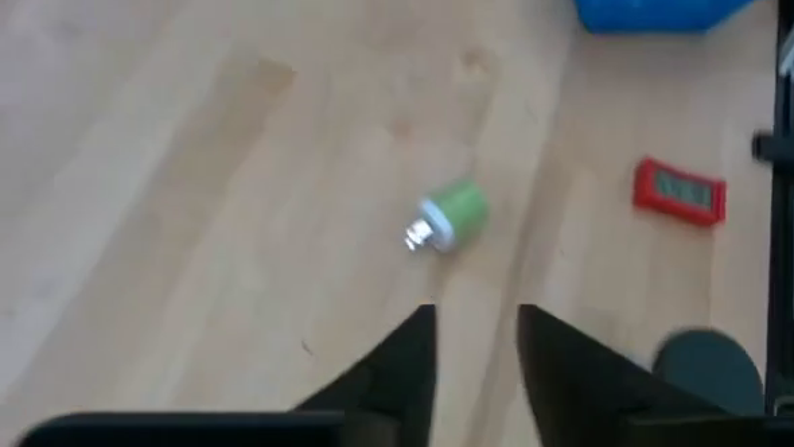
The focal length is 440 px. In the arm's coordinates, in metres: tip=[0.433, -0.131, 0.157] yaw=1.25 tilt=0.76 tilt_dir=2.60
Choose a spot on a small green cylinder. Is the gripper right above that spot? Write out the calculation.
Small green cylinder: pixel (452, 218)
Going straight down, the gripper lands at: (398, 376)
Gap right in the picture: about 0.024 m
Gap up in the picture: about 0.085 m
Picture right, in the arm's axes = (cos(yaw), sin(yaw)) = (cos(1.25), sin(1.25)) = (0.315, 0.949)
Picture up, in the arm's axes = (-sin(yaw), cos(yaw)) = (-0.949, 0.315)
Move = gap right * picture right + gap up * picture up = 0.024 * (0.315, 0.949) + 0.085 * (-0.949, 0.315) = (-0.073, 0.050) m
Target = tip + move = (0.433, -0.131) + (-0.073, 0.050) = (0.360, -0.081) m
Length of the move = sqrt((-0.073)^2 + 0.050^2) = 0.088 m
Lined up (within 0.02 m)? 0.088 >= 0.02, so no
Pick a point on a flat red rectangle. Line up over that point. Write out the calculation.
Flat red rectangle: pixel (680, 191)
Going straight down, the gripper lands at: (398, 376)
Gap right in the picture: about 0.192 m
Gap up in the picture: about 0.124 m
Picture right, in the arm's axes = (cos(yaw), sin(yaw)) = (cos(1.25), sin(1.25)) = (0.315, 0.949)
Picture up, in the arm's axes = (-sin(yaw), cos(yaw)) = (-0.949, 0.315)
Move = gap right * picture right + gap up * picture up = 0.192 * (0.315, 0.949) + 0.124 * (-0.949, 0.315) = (-0.057, 0.221) m
Target = tip + move = (0.433, -0.131) + (-0.057, 0.221) = (0.376, 0.090) m
Length of the move = sqrt((-0.057)^2 + 0.221^2) = 0.228 m
Lined up before the move (within 0.02 m)? 0.228 >= 0.02, so no
